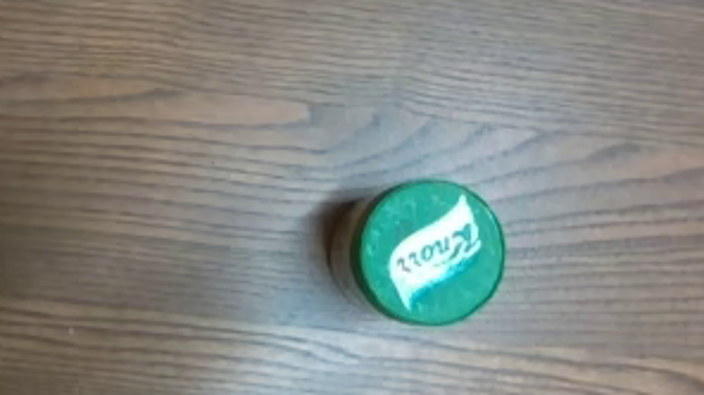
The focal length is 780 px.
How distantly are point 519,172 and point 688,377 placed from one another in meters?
0.148

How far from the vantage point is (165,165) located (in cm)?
41.4

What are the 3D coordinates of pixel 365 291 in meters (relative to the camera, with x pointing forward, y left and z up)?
(0.348, -0.005, -0.042)

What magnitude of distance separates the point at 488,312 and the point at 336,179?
112 millimetres

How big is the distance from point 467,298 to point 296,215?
11.7 centimetres

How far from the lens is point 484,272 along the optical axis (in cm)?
34.9

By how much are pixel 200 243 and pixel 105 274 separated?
5.4 cm

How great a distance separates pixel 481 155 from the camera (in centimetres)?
44.7

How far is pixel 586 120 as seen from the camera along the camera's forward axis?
0.460 meters

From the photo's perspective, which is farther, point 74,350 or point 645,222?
point 645,222

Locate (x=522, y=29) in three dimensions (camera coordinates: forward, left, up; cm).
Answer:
(45.7, -9.3, 9.4)

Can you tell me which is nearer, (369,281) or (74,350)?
(369,281)

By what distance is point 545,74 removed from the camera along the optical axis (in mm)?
458

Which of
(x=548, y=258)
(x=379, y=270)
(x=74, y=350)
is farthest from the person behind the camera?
(x=548, y=258)

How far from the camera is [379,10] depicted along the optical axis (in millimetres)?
443

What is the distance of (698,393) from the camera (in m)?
0.458

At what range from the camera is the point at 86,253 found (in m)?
0.402

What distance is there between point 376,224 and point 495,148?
131 millimetres

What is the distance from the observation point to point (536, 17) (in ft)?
1.507

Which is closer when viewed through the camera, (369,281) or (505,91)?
(369,281)

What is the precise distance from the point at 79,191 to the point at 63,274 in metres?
0.046

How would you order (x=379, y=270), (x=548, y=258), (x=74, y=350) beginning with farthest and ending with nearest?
1. (x=548, y=258)
2. (x=74, y=350)
3. (x=379, y=270)

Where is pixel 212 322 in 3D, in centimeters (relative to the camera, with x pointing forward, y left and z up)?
(41.1, 7.6, -6.8)
